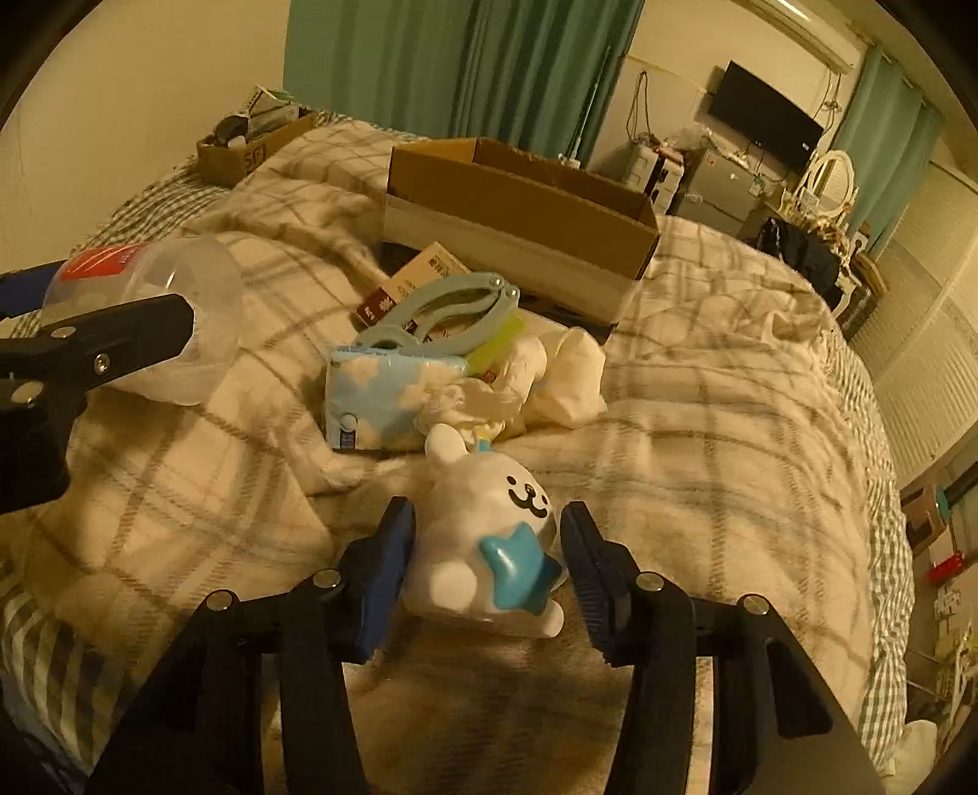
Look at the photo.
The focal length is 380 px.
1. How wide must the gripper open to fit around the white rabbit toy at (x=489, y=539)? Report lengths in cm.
approx. 4.2 cm
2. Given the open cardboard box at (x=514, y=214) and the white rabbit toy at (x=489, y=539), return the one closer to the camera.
the white rabbit toy
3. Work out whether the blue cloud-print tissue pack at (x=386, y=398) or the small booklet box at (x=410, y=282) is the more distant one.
the small booklet box
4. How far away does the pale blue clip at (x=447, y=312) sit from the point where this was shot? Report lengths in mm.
approx. 220 mm
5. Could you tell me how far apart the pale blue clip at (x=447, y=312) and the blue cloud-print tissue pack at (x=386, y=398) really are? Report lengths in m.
approx. 0.069 m
